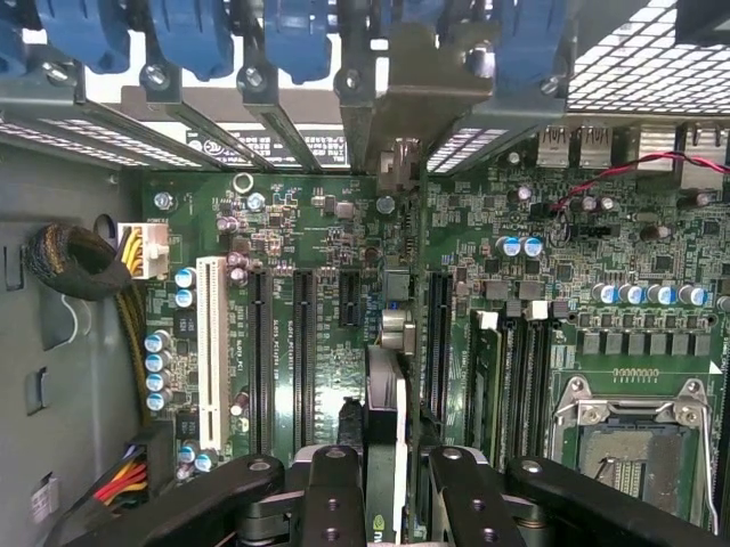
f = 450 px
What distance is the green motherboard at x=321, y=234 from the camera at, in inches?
8.0 in from the camera.
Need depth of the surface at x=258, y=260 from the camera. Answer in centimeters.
Maybe 20.5 cm.
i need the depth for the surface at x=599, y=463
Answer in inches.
It's roughly 8.4 in from the lens.
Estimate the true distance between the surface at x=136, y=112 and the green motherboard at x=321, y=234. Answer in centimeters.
Roughly 10.6 cm in a straight line.
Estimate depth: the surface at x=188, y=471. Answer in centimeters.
Somewhere near 20.7 cm.
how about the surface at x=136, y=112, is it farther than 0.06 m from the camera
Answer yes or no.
Yes
